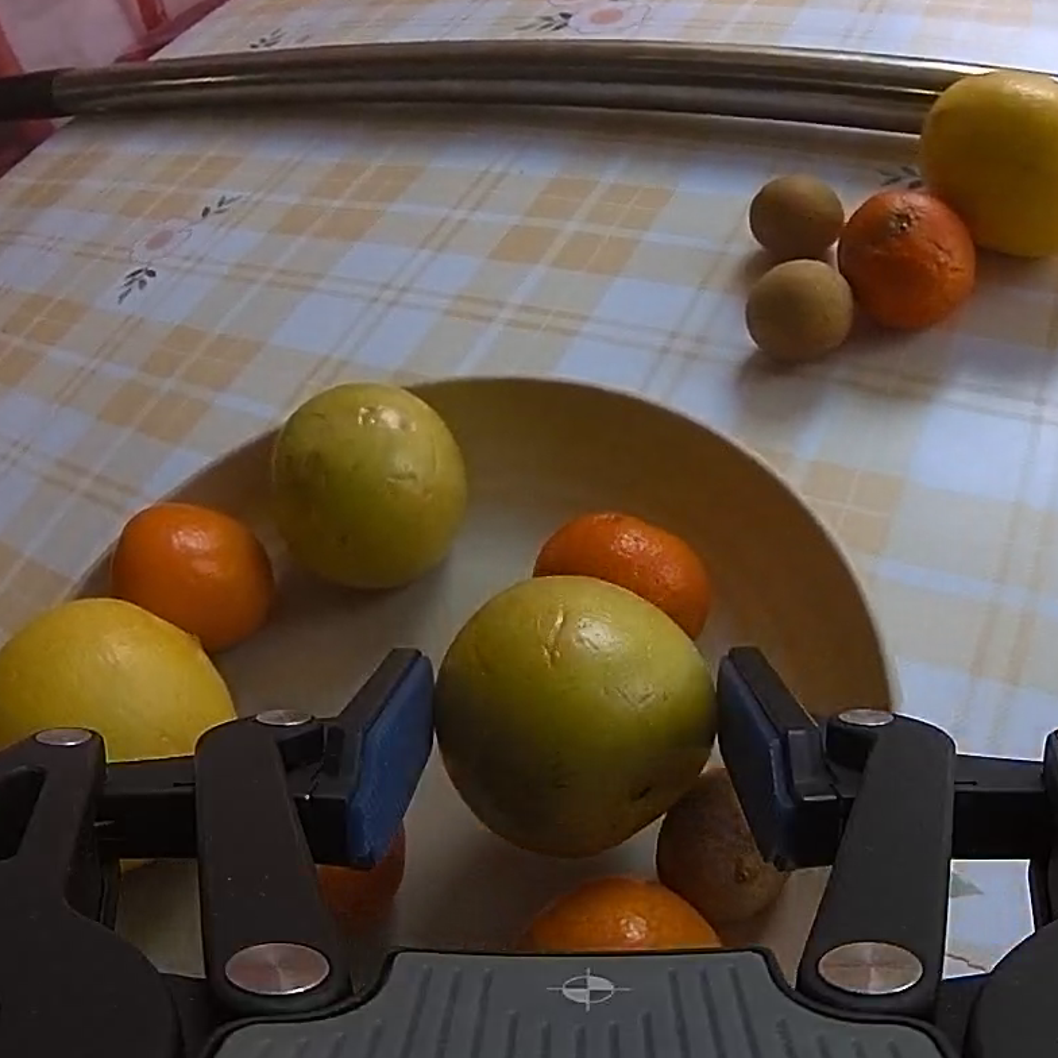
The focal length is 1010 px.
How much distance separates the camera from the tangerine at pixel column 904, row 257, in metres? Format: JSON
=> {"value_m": 0.251}
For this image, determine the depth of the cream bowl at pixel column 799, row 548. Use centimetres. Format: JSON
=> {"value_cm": 20.0}
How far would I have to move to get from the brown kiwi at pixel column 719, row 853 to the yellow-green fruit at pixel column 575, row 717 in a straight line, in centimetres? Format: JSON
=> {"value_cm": 5.1}
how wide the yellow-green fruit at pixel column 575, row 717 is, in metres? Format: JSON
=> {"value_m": 0.039}
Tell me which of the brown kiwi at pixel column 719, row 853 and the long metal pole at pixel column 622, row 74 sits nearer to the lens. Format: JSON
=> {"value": "brown kiwi"}
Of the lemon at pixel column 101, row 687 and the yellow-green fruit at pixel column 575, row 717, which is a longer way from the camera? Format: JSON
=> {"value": "lemon"}
